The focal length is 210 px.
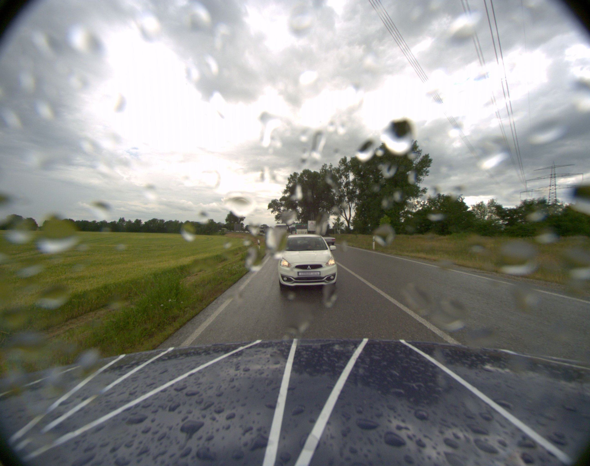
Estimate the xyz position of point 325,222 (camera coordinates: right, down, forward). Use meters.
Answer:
(8.89, -3.83, 63.49)

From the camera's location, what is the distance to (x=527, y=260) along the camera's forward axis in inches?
356

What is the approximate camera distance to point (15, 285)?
8.30m

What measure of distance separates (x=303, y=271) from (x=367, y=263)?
6198 millimetres

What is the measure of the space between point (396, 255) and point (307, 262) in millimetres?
9776

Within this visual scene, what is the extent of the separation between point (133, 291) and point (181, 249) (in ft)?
66.4

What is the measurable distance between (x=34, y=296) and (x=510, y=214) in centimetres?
5782

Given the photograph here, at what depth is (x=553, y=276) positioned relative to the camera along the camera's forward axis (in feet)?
21.9

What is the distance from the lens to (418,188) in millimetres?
61721

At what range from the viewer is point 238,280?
7.29 meters

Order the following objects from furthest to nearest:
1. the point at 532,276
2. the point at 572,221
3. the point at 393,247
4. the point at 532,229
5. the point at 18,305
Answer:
the point at 532,229
the point at 572,221
the point at 393,247
the point at 532,276
the point at 18,305

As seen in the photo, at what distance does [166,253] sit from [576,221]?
47763 mm

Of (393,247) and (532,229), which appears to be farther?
(532,229)

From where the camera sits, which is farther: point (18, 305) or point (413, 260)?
point (413, 260)

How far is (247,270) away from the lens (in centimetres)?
923

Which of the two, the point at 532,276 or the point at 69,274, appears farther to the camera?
the point at 69,274

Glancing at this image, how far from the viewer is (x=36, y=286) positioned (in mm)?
8066

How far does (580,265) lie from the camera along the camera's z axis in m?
7.90

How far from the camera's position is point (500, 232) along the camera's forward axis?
111ft

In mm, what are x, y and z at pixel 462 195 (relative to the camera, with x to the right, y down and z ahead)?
(35551, -8509, 44303)

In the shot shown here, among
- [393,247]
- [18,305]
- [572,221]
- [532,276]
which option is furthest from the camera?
[572,221]

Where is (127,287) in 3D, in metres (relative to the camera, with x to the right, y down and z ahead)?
(-6.25, 1.93, 7.69)

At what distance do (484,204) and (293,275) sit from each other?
53364 mm
